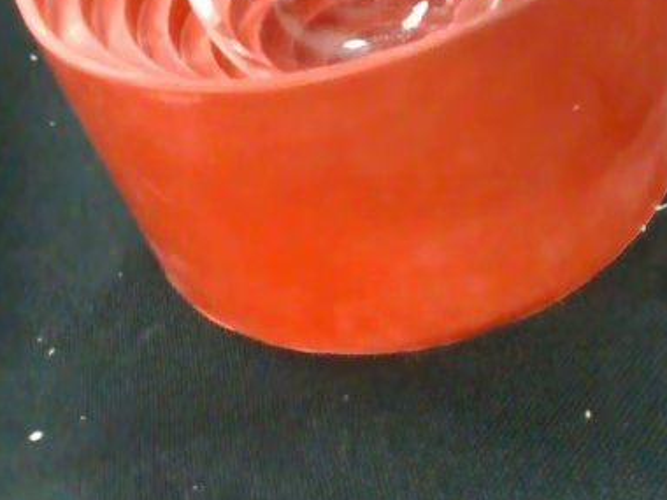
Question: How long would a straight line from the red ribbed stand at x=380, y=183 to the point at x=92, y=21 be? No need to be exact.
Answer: 5 cm

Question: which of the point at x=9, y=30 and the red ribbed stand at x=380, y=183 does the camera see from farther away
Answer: the point at x=9, y=30

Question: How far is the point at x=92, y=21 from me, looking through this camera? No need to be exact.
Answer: 16 cm

